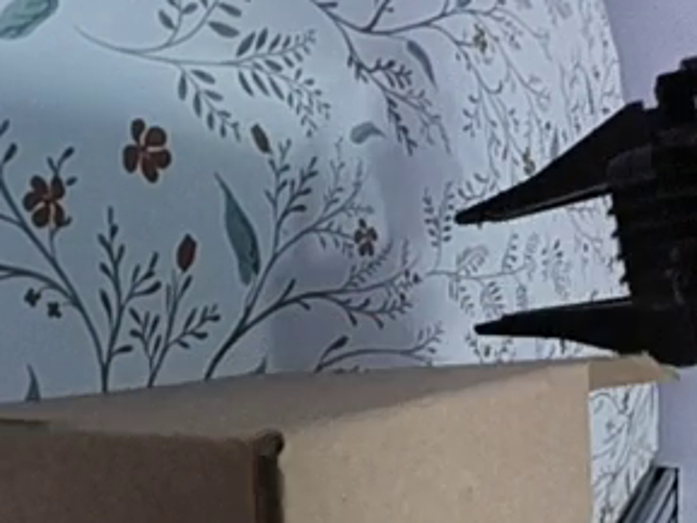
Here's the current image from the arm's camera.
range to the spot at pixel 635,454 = 60.9 cm
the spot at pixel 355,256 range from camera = 28.5 cm
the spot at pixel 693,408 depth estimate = 72.3 cm
